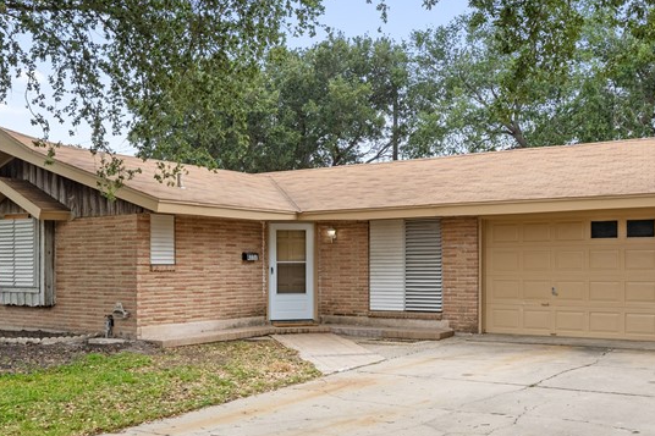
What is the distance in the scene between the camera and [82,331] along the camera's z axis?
12445 mm

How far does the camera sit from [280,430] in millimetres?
6438

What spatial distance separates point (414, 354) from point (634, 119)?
17449 millimetres

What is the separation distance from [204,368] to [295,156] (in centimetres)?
2210

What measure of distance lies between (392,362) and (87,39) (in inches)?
251

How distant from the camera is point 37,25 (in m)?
9.29

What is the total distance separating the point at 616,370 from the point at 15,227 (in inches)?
415

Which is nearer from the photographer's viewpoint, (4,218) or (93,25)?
(93,25)

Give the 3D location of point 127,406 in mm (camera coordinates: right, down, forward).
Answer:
(-2099, 1973, 7325)

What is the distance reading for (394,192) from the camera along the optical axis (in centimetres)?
1421

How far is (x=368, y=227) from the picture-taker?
557 inches

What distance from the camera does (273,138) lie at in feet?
98.2

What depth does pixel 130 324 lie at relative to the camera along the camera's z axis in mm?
11760

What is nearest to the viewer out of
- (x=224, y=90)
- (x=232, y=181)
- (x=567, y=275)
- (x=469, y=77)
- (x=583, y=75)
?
(x=224, y=90)

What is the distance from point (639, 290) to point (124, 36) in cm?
908

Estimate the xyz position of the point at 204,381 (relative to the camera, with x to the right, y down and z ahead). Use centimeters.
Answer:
(-153, 203, 868)

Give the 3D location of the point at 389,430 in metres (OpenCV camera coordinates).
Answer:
(0.56, 1.93, 6.39)

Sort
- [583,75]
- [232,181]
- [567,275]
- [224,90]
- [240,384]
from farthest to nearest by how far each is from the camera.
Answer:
[583,75]
[232,181]
[567,275]
[224,90]
[240,384]

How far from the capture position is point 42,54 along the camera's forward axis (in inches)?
381

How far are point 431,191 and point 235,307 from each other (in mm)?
4411

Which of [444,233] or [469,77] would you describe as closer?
[444,233]

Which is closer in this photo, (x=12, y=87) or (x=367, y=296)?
(x=12, y=87)

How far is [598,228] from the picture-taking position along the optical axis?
40.1 ft
